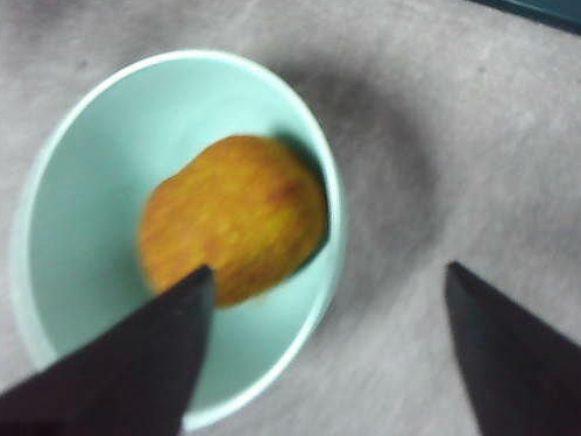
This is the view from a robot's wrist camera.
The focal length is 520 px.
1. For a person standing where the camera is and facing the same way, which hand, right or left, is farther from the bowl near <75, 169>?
right
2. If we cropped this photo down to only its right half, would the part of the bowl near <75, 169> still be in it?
no
